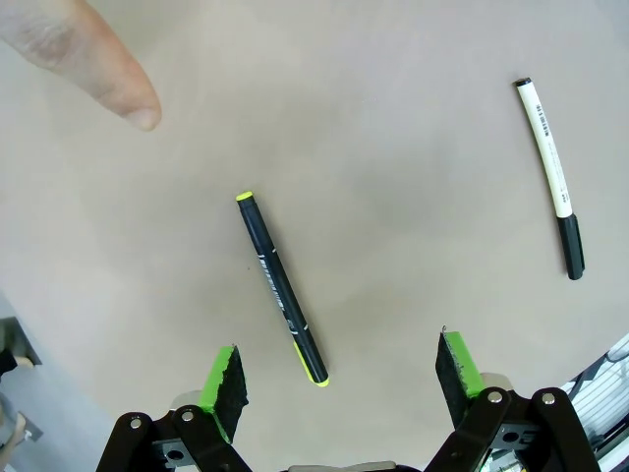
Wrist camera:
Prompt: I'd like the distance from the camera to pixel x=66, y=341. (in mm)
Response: It's about 226 mm away.

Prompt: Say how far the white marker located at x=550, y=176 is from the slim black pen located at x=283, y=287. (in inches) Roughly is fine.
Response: Estimated: 7 in.

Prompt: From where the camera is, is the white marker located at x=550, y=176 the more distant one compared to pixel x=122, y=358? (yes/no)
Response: no

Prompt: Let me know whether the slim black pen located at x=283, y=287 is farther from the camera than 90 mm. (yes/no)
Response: yes

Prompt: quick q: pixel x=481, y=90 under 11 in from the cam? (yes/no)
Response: yes

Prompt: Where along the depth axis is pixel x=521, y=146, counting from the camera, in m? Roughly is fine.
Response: It's 0.18 m away.

